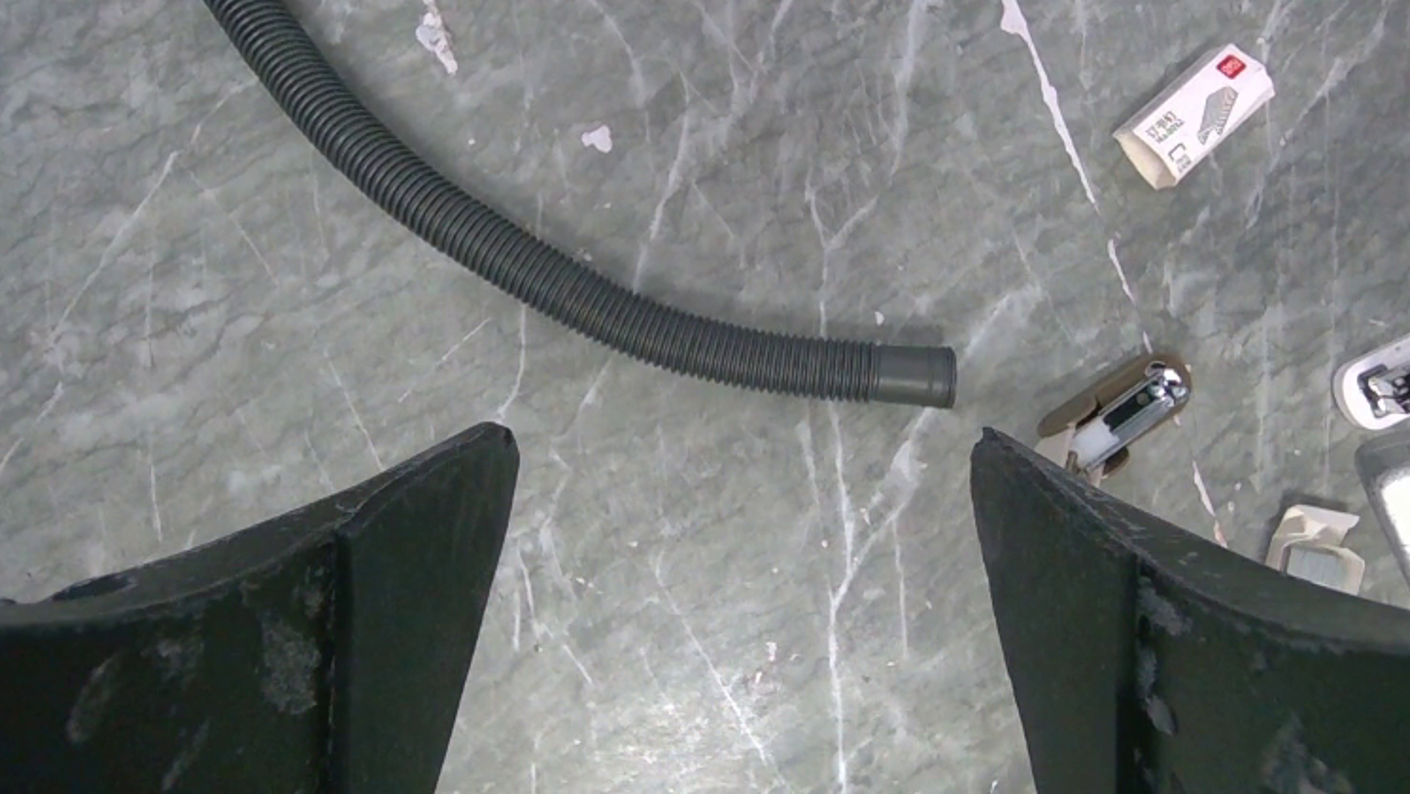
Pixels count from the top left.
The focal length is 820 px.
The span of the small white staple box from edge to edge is 3.0 centimetres.
